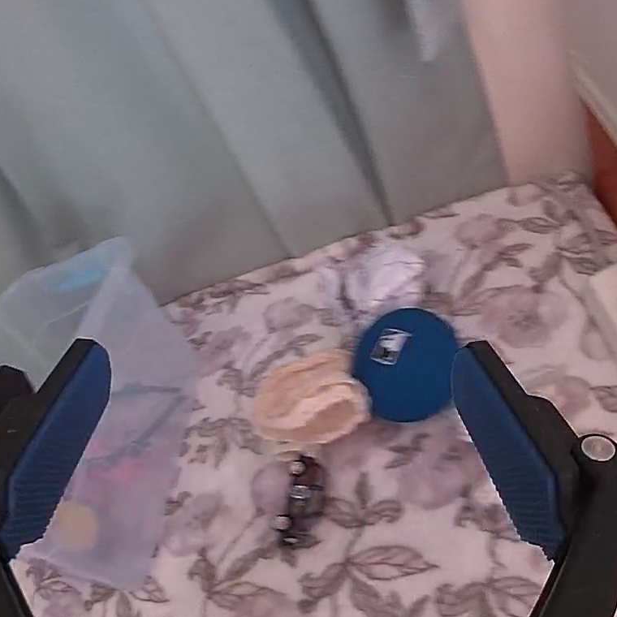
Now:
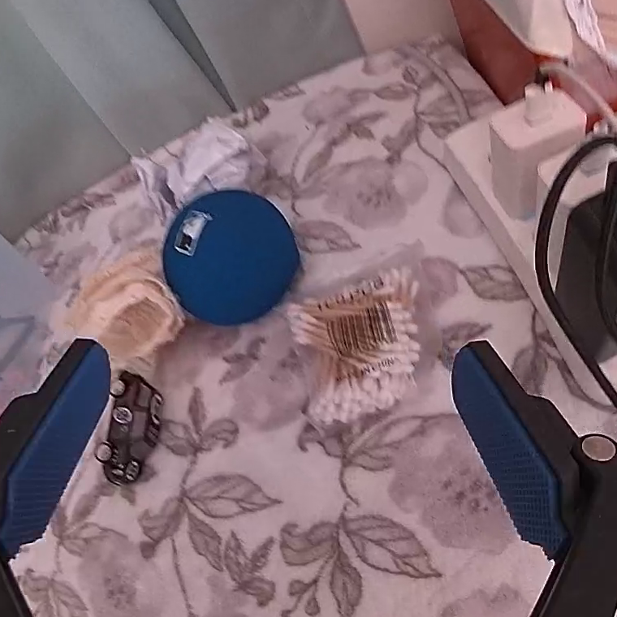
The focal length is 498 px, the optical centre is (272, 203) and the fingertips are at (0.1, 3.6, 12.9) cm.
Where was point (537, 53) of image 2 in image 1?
out of view
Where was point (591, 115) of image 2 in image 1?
out of view
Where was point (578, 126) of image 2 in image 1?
out of view
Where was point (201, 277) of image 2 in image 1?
[388, 383]
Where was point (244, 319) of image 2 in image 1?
[415, 418]
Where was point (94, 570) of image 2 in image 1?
out of view
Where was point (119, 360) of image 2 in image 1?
[297, 445]
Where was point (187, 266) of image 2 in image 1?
[381, 374]
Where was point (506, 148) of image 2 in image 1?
out of view
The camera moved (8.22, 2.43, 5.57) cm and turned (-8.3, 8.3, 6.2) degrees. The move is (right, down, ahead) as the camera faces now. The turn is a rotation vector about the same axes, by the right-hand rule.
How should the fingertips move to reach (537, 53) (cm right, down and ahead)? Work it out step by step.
In image 1: out of view, so can't triangulate
Estimated depth ~ 21.5 cm
Right of the camera ~ 13.2 cm
Down from the camera ~ -7.5 cm
Offset = (right, down, depth) - fingertips = (13.2, -7.5, 21.5) - (0.1, 3.6, 12.9) = (13.1, -11.1, 8.6) cm
Between the fingers? no
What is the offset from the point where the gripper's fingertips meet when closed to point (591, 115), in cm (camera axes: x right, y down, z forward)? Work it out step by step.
In image 1: out of view, so can't triangulate
Estimated depth ~ 19.7 cm
Right of the camera ~ 15.0 cm
Down from the camera ~ -4.1 cm
Offset = (right, down, depth) - fingertips = (15.0, -4.1, 19.7) - (0.1, 3.6, 12.9) = (14.9, -7.7, 6.8) cm
Between the fingers? no
